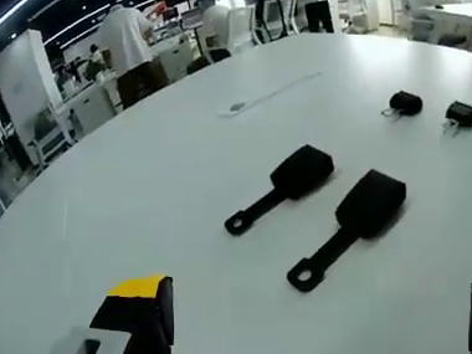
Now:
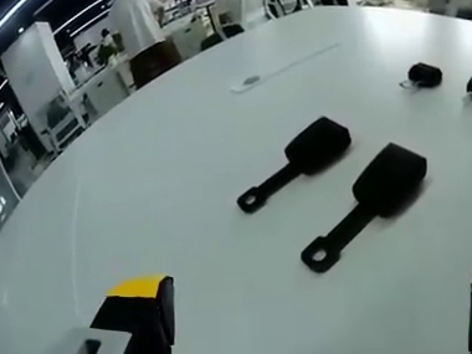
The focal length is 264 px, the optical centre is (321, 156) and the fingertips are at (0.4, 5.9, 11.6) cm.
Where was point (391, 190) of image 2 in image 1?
[372, 214]
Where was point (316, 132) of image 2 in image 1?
[300, 159]
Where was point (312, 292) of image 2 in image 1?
[298, 311]
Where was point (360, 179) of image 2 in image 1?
[343, 204]
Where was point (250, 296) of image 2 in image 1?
[237, 315]
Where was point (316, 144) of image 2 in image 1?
[300, 170]
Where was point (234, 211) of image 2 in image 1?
[221, 233]
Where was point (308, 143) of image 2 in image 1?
[293, 169]
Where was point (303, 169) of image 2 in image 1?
[288, 194]
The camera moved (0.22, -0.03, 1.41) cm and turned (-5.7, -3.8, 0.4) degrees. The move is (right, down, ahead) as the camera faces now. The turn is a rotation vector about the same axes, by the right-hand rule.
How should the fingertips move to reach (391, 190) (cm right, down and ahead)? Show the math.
In image 1: (372, 214)
Lens distortion: small
Corrected for the turn = (372, 214) rotated by (5.7, 3.8, -0.4) degrees = (390, 187)
Parallax in y = 187 - 190 = -3 px, too small to triangulate
Depth by eye ≈ 24.4 cm
Right of the camera ≈ 6.6 cm
Down from the camera ≈ 3.3 cm
Offset = (right, down, depth) - fingertips = (6.6, 3.3, 24.4) - (0.4, 5.9, 11.6) = (6.2, -2.6, 12.8) cm
Would the fingertips close on that exact spot? no
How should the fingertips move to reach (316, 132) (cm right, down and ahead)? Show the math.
In image 1: (300, 159)
Lens distortion: small
Corrected for the turn = (300, 159) rotated by (5.7, 3.8, -0.4) degrees = (317, 133)
Parallax in x = 317 - 316 = 1 px, too small to triangulate
Depth by eye ≈ 33.0 cm
Right of the camera = (x - centre x) * depth / focal length = (316 - 321) * 33.0 / 264 = -0.6 cm
Down from the camera = (y - centre y) * depth / focal length = (132 - 156) * 33.0 / 264 = -3.0 cm
Offset = (right, down, depth) - fingertips = (-0.6, -3.0, 33.0) - (0.4, 5.9, 11.6) = (-1.0, -8.9, 21.4) cm
Would the fingertips close on that exact spot? no
